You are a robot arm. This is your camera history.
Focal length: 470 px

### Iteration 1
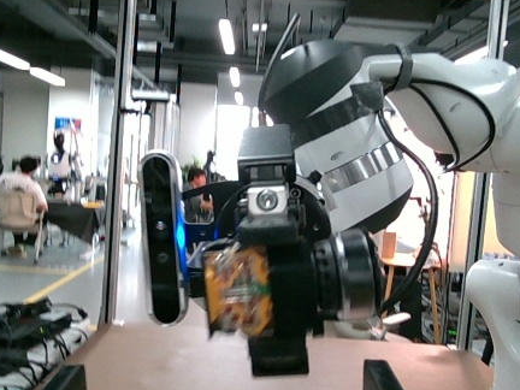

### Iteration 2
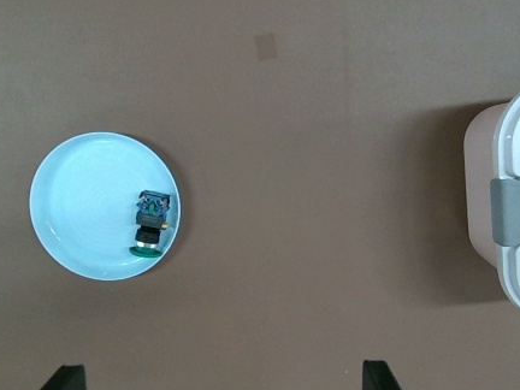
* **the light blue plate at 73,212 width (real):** 18.4 cm
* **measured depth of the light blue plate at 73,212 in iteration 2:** 58.5 cm
